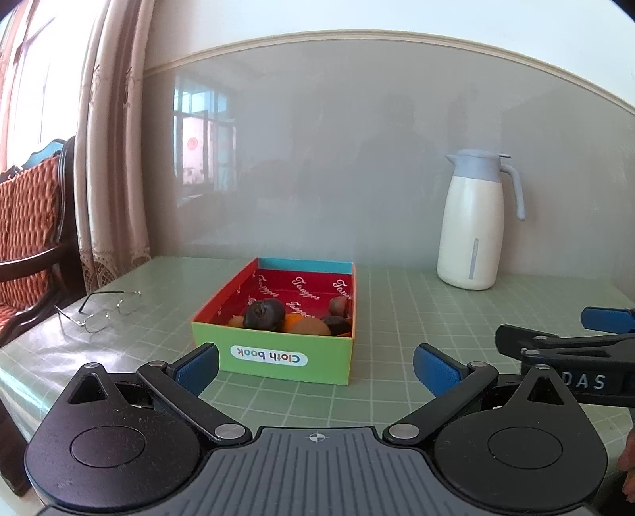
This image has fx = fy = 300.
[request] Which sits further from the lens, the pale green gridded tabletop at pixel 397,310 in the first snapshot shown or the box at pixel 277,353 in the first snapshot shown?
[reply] pale green gridded tabletop
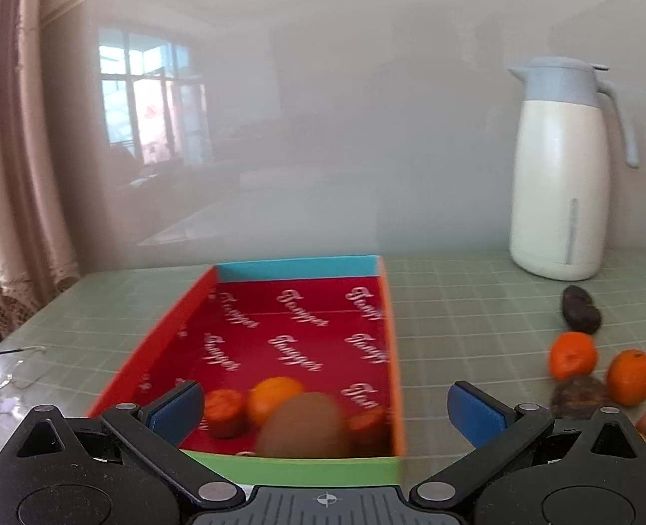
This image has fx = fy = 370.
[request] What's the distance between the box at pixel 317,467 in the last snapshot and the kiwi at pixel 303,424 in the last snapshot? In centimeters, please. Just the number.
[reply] 3.6
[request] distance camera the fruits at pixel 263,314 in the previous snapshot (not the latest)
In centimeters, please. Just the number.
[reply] 33.3
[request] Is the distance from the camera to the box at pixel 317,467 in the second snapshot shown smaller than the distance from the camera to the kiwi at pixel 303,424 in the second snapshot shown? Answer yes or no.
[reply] yes
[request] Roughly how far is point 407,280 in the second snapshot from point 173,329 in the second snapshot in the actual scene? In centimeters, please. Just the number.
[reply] 26.8
